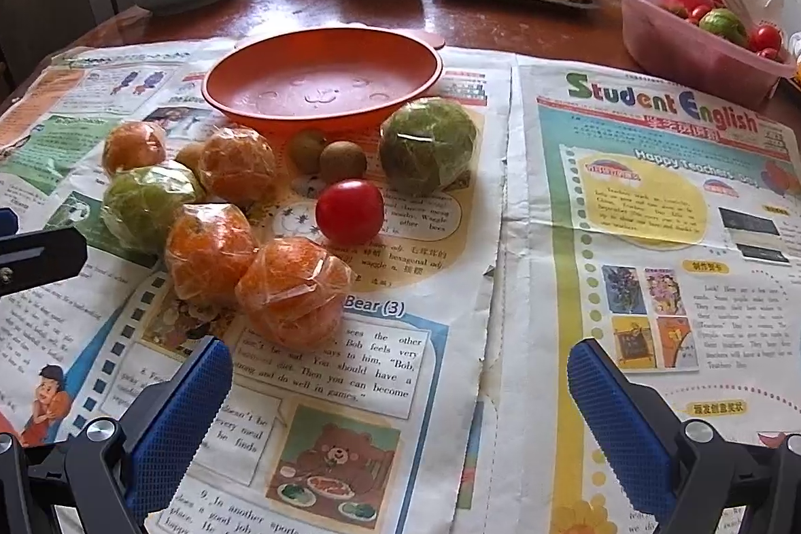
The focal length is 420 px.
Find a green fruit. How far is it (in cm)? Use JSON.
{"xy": [428, 142], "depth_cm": 18.3}
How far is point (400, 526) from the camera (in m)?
0.11
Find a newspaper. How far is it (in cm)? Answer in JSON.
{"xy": [322, 483], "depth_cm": 11.8}
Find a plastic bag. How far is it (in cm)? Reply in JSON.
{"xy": [292, 293], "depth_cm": 13.0}
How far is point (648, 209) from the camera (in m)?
0.20
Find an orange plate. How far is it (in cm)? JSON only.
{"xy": [345, 78], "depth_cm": 28.4}
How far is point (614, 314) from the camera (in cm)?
16.0
